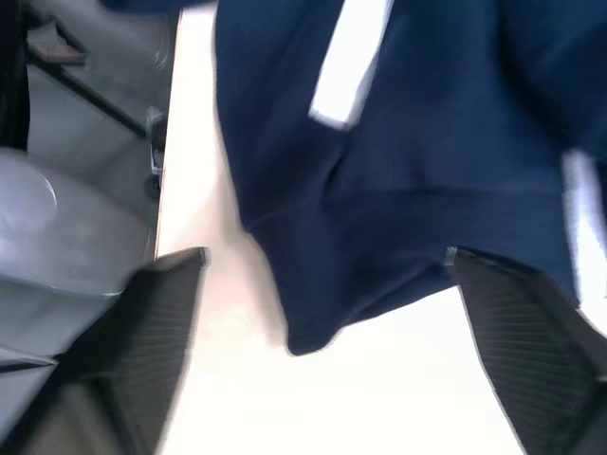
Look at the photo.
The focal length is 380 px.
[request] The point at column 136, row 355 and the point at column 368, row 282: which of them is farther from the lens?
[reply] the point at column 368, row 282
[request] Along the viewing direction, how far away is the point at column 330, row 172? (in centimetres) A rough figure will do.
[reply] ~14 cm
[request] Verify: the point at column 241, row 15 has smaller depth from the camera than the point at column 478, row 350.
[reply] no
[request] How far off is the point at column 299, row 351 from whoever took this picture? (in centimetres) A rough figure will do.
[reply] ~14 cm
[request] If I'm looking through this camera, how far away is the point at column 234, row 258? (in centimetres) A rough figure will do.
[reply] ~17 cm
